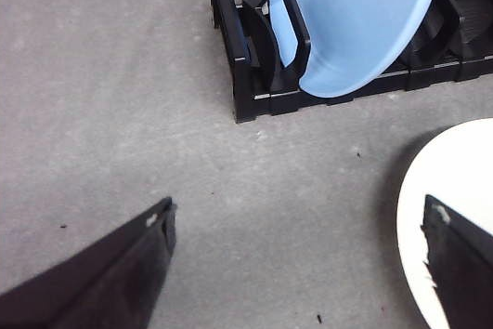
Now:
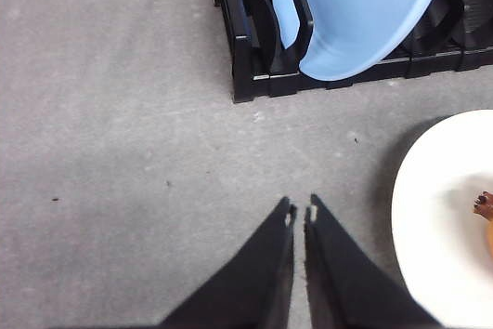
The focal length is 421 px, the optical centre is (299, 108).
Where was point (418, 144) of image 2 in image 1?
[420, 156]
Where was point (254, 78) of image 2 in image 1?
[255, 97]
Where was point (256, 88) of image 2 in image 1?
[257, 107]
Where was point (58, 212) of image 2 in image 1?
[67, 239]
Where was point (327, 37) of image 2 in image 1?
[325, 53]
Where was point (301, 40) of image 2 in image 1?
[300, 58]
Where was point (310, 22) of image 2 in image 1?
[307, 41]
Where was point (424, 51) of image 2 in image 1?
[423, 63]
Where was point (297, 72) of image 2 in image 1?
[297, 89]
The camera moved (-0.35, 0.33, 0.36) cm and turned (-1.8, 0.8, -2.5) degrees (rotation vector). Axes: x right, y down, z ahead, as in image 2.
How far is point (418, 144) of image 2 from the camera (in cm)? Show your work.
In image 1: (420, 156)
Lens distortion: small
With the camera's turn undone = (420, 156) rotated by (1.8, -0.8, 2.5) degrees = (411, 148)
Shift in x = 411 - 418 = -7 px, too small to triangulate
Depth ≈ 31.8 cm
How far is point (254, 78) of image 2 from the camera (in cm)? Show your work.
In image 1: (255, 97)
Lens distortion: small
With the camera's turn undone = (255, 97) rotated by (1.8, -0.8, 2.5) degrees = (250, 82)
Shift in x = 250 - 254 = -4 px, too small to triangulate
Depth ≈ 33.6 cm
